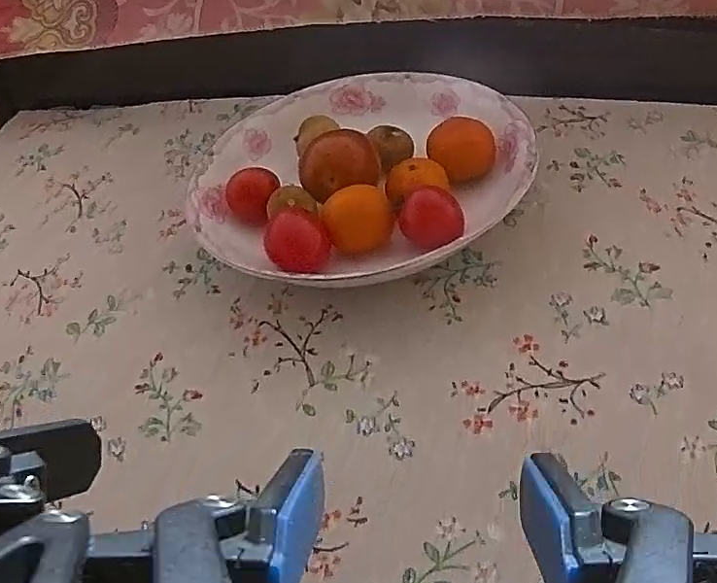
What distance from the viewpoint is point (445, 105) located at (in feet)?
1.343

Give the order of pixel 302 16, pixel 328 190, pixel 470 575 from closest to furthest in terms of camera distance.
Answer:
pixel 470 575 < pixel 328 190 < pixel 302 16

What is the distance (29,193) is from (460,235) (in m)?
0.306

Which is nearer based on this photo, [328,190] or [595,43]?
[328,190]

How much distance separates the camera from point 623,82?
42.0 centimetres

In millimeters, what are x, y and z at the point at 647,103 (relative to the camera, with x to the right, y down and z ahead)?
(174, -116, 408)

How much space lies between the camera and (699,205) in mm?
340

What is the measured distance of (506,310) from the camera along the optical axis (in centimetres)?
31.5

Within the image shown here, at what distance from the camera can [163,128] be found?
0.493 m

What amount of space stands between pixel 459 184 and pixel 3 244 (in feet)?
0.931

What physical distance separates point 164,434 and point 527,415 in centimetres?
15.0

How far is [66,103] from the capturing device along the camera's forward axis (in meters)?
0.551

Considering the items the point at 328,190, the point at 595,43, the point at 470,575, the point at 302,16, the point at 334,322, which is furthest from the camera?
the point at 302,16

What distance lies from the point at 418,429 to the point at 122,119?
14.09 inches

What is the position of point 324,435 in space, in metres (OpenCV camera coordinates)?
(-0.014, 0.057, 0.285)

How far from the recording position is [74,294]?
0.376 m

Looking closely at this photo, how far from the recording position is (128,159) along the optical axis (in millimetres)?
469

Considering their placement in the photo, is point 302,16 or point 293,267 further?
point 302,16

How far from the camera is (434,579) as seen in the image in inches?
9.15

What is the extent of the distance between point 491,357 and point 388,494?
2.95 inches

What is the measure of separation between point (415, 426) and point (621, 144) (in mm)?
218

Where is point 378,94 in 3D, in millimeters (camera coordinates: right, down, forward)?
(11, -118, 426)

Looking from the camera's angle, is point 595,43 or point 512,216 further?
point 595,43
